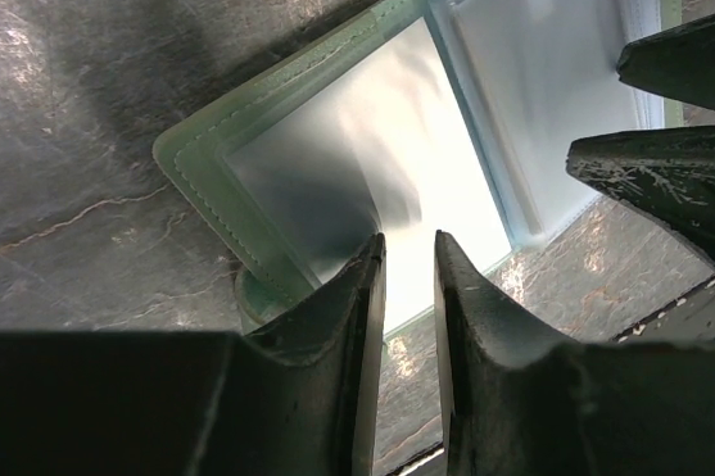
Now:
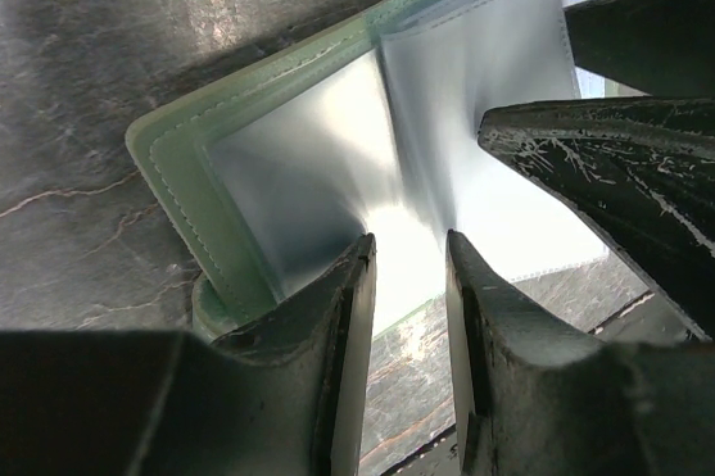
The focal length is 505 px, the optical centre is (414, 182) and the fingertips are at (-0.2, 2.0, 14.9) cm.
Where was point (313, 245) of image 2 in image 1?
[338, 236]
